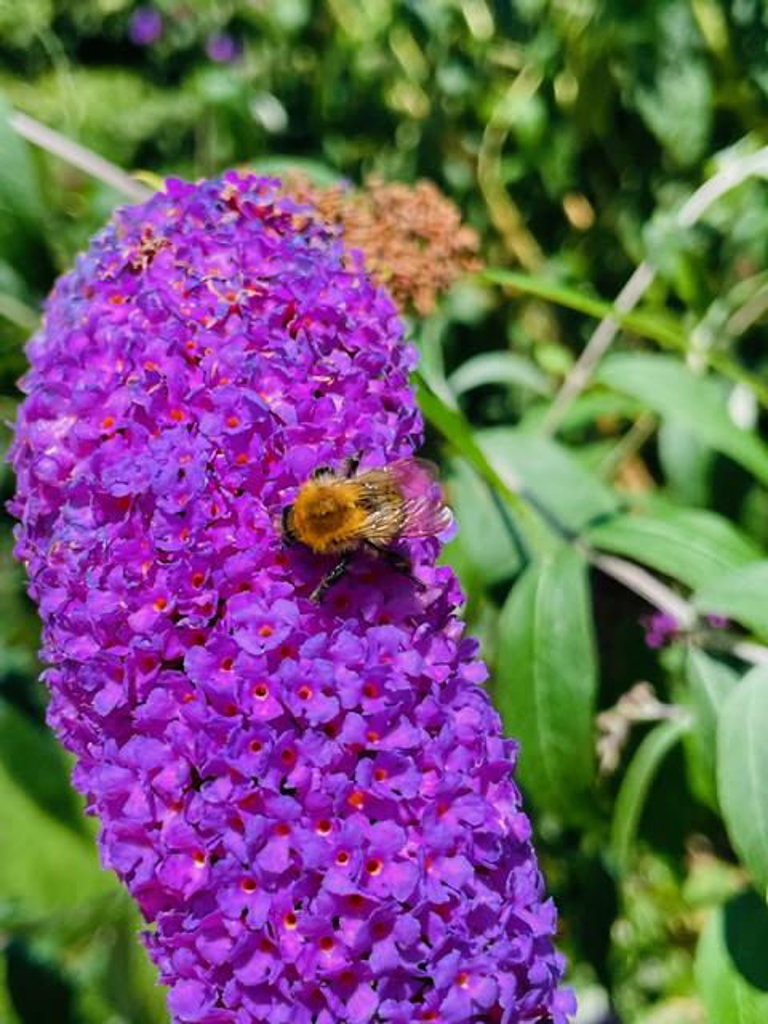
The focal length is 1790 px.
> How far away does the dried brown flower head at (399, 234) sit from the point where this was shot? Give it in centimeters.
25.2 centimetres
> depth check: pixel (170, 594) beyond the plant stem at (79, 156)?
no
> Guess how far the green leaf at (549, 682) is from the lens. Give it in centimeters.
23.6 centimetres
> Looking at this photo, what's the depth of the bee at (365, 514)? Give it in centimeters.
20.1 centimetres
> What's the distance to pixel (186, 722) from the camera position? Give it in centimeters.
19.0 centimetres
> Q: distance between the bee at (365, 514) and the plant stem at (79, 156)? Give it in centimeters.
7.7 centimetres
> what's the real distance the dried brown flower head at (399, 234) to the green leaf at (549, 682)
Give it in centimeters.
6.6 centimetres
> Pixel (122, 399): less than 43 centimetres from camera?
yes
